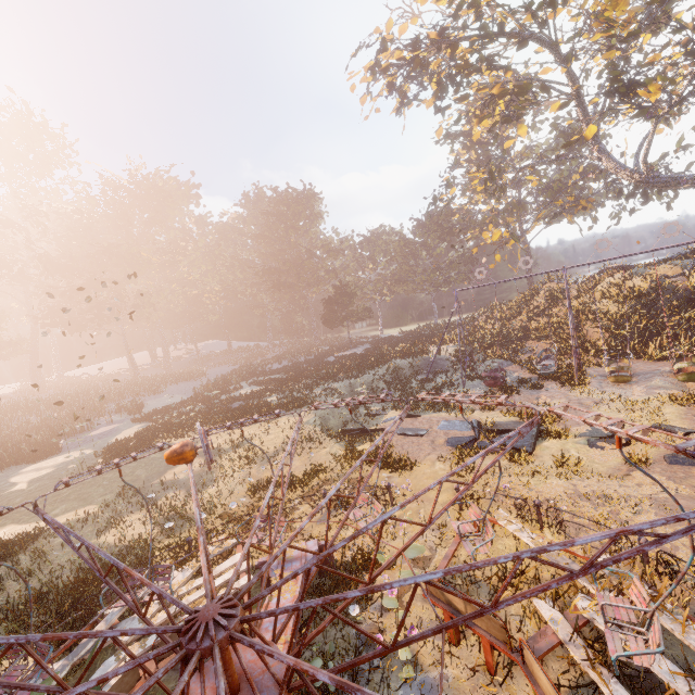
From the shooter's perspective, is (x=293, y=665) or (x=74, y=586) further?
(x=74, y=586)

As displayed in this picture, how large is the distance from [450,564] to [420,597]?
3.56 feet

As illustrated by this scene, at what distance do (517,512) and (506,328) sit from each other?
2807 cm

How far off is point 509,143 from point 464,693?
105ft

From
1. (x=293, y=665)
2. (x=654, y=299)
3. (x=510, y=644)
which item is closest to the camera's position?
(x=293, y=665)

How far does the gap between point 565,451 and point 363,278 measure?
2251 inches

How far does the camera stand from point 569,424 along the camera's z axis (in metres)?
14.0

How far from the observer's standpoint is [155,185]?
57750mm

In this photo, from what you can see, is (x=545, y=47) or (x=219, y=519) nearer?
(x=219, y=519)

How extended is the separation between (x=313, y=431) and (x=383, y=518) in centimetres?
1340

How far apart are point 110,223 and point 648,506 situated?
6725 centimetres

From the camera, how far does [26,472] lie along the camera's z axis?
65.7 ft

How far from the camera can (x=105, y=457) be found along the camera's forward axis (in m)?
18.2

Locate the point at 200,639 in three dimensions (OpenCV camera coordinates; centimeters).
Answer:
(-131, 260, 310)

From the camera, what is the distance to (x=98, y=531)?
1159 centimetres

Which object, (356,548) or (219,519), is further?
(219,519)

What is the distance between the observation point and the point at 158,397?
1629 inches

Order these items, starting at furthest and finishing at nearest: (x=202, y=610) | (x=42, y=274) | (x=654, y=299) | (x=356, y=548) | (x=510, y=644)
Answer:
(x=42, y=274), (x=654, y=299), (x=356, y=548), (x=510, y=644), (x=202, y=610)

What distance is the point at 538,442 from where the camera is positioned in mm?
13055

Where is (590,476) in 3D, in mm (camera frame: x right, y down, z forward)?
(7044, 3735, 10086)

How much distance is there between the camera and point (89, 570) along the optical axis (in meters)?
9.27

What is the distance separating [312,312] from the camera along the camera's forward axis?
62844 mm

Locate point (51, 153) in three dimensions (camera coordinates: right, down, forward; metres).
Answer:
(-44.20, -28.95, 51.91)
